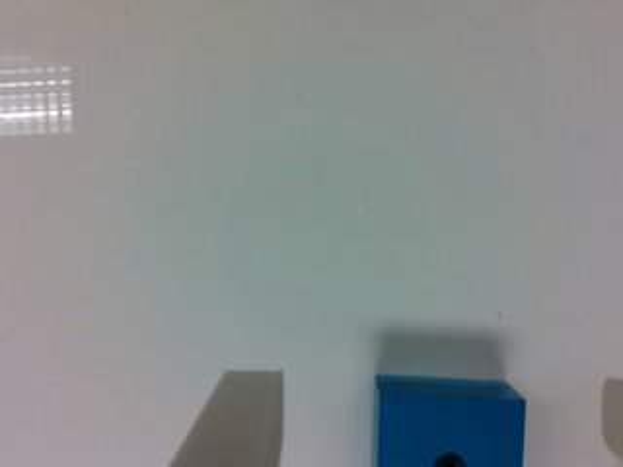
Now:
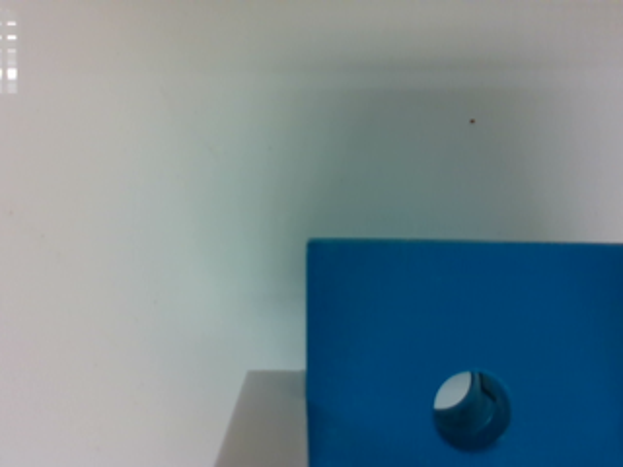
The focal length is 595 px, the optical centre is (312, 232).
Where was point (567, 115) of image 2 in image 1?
[550, 314]
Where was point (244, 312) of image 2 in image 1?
[360, 432]
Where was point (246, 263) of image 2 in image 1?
[361, 404]
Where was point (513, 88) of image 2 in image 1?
[517, 298]
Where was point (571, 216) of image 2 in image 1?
[554, 373]
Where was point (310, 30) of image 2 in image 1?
[396, 268]
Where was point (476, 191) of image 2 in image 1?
[496, 359]
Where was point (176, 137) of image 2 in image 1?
[319, 332]
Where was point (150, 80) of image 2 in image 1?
[304, 300]
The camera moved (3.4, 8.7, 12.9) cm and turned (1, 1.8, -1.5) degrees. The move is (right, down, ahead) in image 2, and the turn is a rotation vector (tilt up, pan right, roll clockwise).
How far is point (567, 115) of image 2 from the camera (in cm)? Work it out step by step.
In image 1: (550, 314)
Lens distortion: small
Without the rotation = (550, 314) rotated by (-1, -1.8, 1.5) degrees = (527, 329)
Disparity in y = 329 - 115 = 214 px
Pixels from centre = 329 - 232 = 97 px
Depth = (focal length · move down - pixels from centre · move ahead) / disparity = (595 · 8.7 - 97 · 12.9) / 214 = (5176.5 - 1251.3) / 214 = 3925.2 / 214 = 18.3 cm
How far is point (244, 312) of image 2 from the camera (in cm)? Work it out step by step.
In image 1: (360, 432)
Lens distortion: small
Without the rotation = (360, 432) rotated by (-1, -1.8, 1.5) degrees = (336, 444)
Disparity in y = 444 - 312 = 132 px
Pixels from centre = 444 - 232 = 212 px
Depth = (focal length · move down - pixels from centre · move ahead) / disparity = (595 · 8.7 - 212 · 12.9) / 132 = (5176.5 - 2734.8) / 132 = 2441.7 / 132 = 18.5 cm
